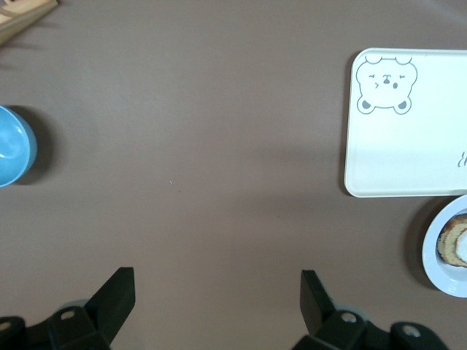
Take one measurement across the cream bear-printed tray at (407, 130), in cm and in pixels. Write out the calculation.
Real size ≈ 26.9 cm
Edge pixels: (405, 49), (405, 195)
Apparent size = 195 - 49 = 146 px
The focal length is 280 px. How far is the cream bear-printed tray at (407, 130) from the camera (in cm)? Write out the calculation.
Depth = focal length * real size / apparent size = 280 * 26.9 / 146 = 51.6 cm
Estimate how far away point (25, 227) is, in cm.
50.5
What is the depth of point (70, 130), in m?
0.483
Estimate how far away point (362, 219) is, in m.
0.550
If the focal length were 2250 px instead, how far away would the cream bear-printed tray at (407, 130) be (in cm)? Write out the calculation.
Depth = focal length * real size / apparent size = 2250 * 26.9 / 146 = 414.6 cm
